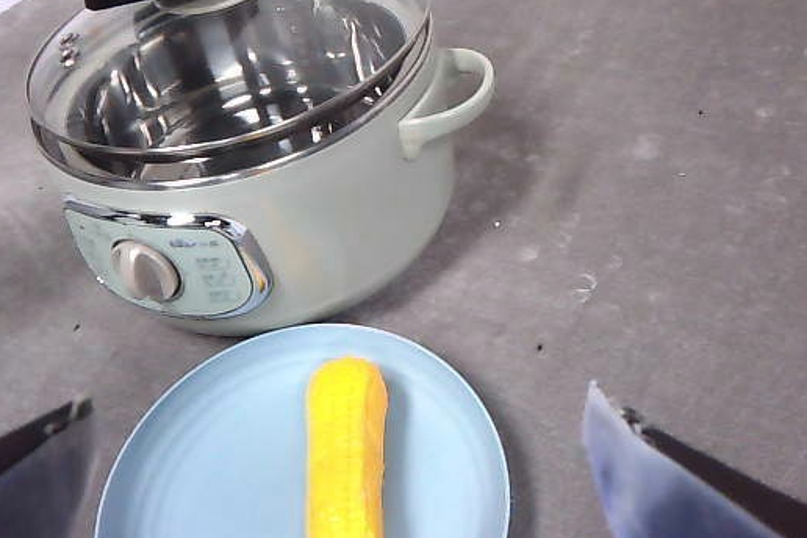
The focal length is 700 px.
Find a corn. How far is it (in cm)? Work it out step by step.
Location: (346, 393)
Opposite edges: (308, 484), (380, 484)
Apparent size = 380 − 308 = 72 px
Actual size ≈ 3.4 cm
Depth = focal length × actual size ÷ apparent size = 700 × 3.4 ÷ 72 = 33.1 cm
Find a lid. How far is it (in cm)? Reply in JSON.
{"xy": [141, 83], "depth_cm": 46.8}
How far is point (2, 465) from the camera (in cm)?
9.9
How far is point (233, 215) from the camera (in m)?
0.343
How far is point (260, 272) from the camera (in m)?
0.363
